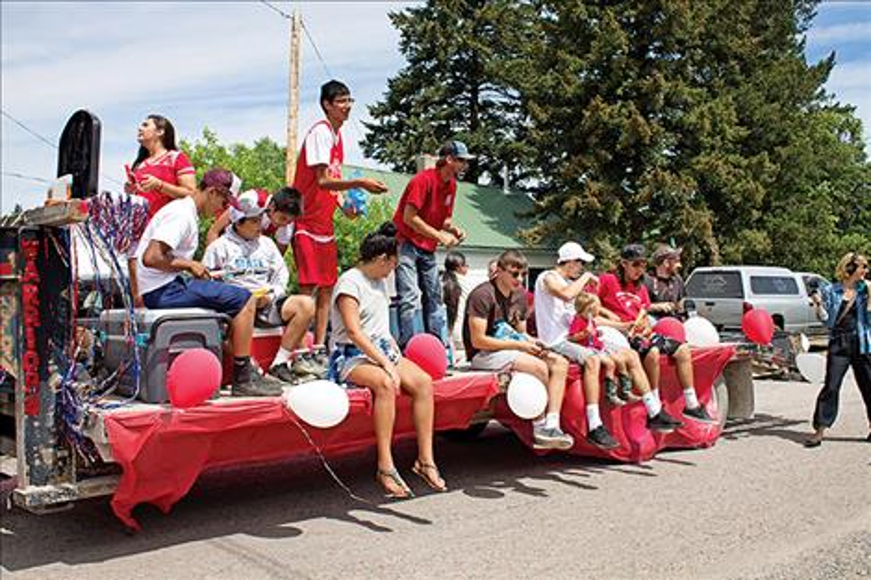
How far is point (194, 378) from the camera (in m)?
4.607
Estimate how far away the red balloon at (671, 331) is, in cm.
792.6
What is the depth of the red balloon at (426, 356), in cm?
581.2
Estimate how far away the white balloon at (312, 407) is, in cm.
500.4
